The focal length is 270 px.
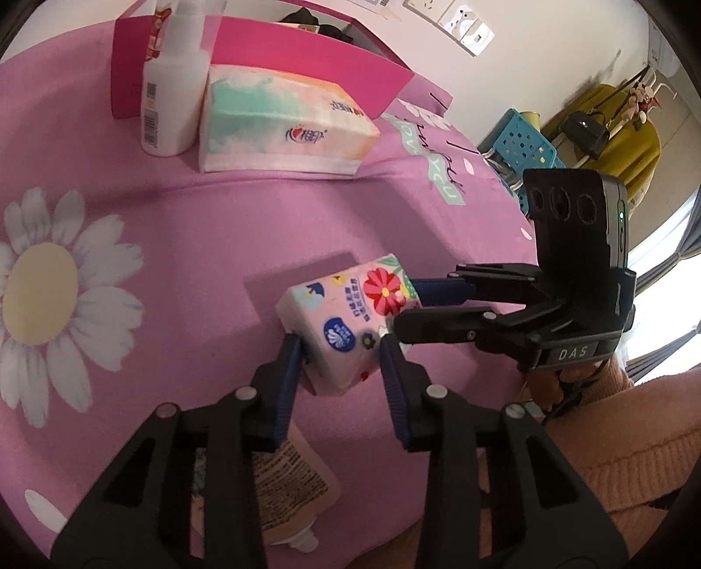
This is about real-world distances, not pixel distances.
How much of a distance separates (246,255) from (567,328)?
0.18m

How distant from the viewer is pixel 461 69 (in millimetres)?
446

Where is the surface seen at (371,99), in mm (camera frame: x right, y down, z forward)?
(35, -190, 245)

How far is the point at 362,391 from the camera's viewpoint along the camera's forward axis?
0.451 ft

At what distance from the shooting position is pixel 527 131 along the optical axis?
610mm

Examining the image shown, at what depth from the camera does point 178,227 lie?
5.21 inches

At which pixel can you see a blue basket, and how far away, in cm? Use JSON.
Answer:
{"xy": [522, 140], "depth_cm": 64.2}

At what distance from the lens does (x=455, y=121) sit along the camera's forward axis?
0.63 metres

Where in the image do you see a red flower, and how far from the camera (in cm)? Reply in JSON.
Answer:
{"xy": [384, 290], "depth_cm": 14.0}

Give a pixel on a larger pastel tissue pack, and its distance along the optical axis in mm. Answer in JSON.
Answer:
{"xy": [281, 123], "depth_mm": 142}

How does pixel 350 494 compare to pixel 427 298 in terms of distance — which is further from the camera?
pixel 427 298

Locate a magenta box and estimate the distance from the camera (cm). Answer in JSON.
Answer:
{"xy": [307, 57], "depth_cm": 17.0}

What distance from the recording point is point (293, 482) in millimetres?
89

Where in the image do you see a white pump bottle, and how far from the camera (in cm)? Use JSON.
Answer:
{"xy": [173, 88], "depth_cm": 10.7}

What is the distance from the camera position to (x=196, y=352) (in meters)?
0.11

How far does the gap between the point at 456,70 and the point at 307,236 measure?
0.60 metres

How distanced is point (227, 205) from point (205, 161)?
32 mm

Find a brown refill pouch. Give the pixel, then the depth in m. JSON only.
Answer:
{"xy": [289, 482], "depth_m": 0.088}

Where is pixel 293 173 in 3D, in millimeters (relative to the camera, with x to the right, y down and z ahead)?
(-34, -75, 186)

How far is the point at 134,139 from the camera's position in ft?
0.46

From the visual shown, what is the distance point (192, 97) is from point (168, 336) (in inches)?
5.58

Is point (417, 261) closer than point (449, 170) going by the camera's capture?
Yes

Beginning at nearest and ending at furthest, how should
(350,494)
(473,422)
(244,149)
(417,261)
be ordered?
(473,422), (350,494), (244,149), (417,261)
